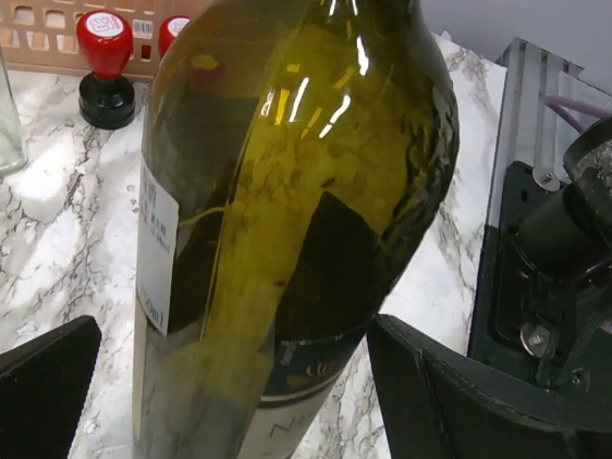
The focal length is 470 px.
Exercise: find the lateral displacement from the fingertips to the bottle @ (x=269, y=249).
I'd say 1 cm to the right.

